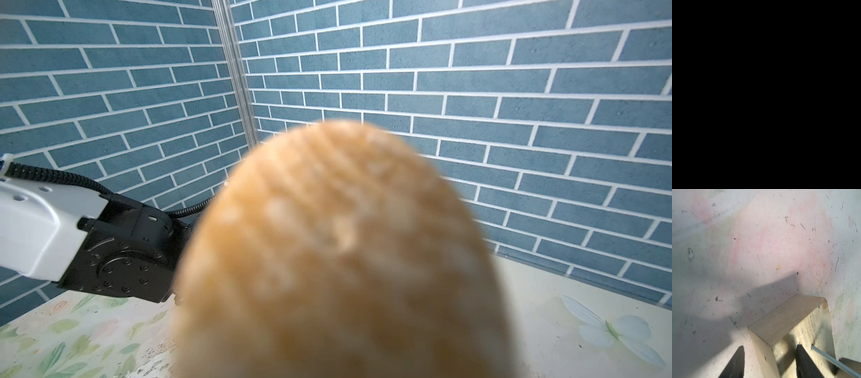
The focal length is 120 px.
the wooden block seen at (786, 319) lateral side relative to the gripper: right
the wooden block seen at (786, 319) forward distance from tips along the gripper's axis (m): 0.017
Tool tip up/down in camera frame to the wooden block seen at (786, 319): up
